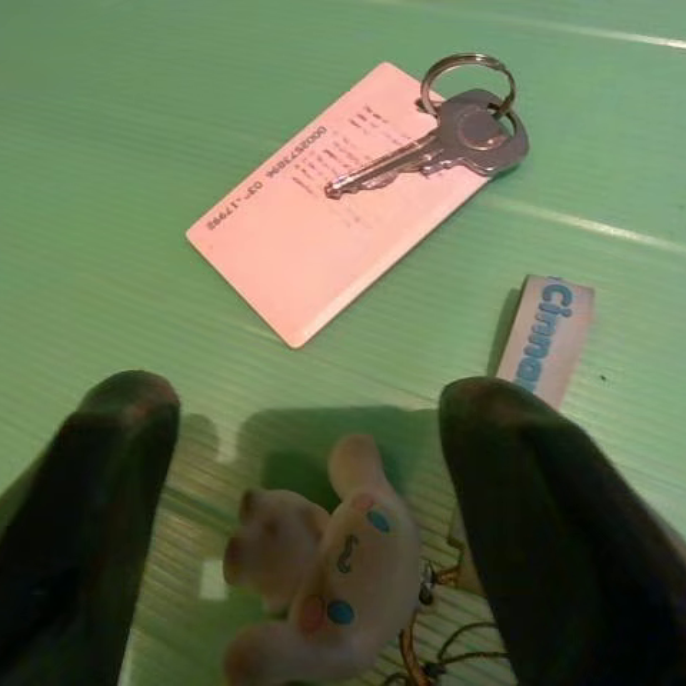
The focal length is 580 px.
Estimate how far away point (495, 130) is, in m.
0.149
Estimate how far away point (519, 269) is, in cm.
14.1
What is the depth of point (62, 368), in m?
0.162
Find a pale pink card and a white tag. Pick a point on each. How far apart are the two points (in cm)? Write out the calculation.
Pale pink card: at (339, 206), depth ≈ 15.3 cm
White tag: at (545, 330), depth ≈ 12.9 cm
Offset in the image plane ≈ 5.4 cm
Depth offset = 15.3 - 12.9 = 2.4 cm
Total distance = √(offset in the image plane² + depth offset²) = √(5.4² + 2.4²) = 5.9 cm
